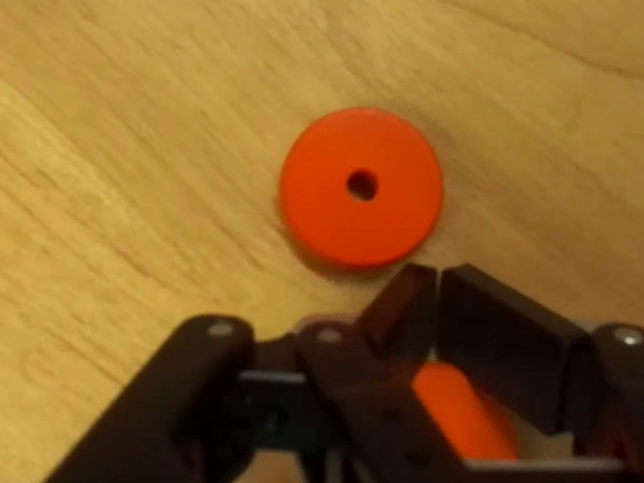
the small red-orange disc near (360, 187) vs the spot at pixel (391, 428) farther ... small red-orange disc near (360, 187)
which farther the spot at pixel (582, 477) or the spot at pixel (568, 256) ... spot at pixel (568, 256)
depth at the spot at pixel (216, 354) (cm) ... 11.9
the spot at pixel (131, 317) camera distance (cm) ... 16.5
camera depth of the spot at pixel (605, 466) (cm) ... 9.2
